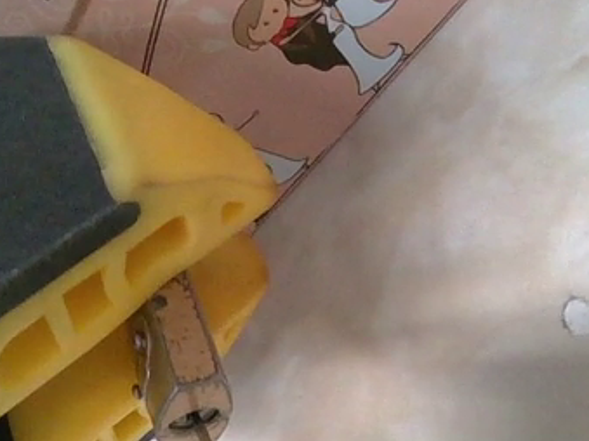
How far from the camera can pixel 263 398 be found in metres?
0.172

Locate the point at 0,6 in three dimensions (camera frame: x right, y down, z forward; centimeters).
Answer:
(-5.4, -4.0, 12.7)

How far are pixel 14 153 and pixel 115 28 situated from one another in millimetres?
52

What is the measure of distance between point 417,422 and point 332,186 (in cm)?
6.5

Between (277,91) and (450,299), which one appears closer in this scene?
(450,299)

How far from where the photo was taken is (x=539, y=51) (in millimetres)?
131

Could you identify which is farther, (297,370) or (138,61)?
(297,370)

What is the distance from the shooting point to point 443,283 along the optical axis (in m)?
0.134

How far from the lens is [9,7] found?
0.416 feet

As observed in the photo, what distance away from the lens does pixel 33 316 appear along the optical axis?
0.085 metres

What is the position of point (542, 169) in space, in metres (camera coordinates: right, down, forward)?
(0.043, -0.009, 0.123)

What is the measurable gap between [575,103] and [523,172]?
1.4cm

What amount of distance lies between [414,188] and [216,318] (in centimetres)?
5.0

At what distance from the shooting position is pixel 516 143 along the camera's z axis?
0.129 meters

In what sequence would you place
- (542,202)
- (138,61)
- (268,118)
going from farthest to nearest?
(268,118)
(138,61)
(542,202)

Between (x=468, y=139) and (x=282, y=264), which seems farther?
(x=282, y=264)

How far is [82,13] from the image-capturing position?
129 mm

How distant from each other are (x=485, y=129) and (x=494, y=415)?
5.5 centimetres

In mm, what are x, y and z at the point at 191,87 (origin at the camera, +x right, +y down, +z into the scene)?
(-22, -28, 150)

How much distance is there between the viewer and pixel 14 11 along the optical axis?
12.7cm

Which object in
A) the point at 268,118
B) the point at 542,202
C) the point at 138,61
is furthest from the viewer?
the point at 268,118

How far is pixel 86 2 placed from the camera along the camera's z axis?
12.7 cm

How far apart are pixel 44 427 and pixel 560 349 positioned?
89 mm
